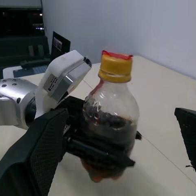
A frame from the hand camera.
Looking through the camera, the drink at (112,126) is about 14.7 centimetres away.
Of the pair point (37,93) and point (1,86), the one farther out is point (1,86).
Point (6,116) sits 20.6 centimetres from the camera.
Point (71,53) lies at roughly 15.4 centimetres from the camera.
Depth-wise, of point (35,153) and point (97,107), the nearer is point (35,153).
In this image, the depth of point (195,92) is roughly 52.2 centimetres.
